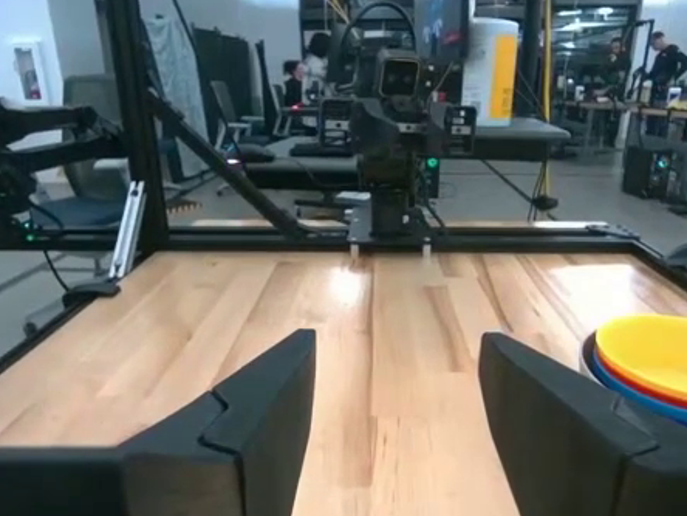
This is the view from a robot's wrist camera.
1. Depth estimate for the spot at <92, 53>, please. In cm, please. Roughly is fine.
about 415 centimeters
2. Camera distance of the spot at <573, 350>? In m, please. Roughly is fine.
about 0.49 meters
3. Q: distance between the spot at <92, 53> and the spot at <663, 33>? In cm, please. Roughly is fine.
about 494 centimeters
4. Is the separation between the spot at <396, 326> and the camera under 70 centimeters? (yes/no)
yes
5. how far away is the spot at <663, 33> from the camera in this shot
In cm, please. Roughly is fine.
about 439 centimeters
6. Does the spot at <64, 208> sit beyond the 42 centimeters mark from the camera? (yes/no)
yes
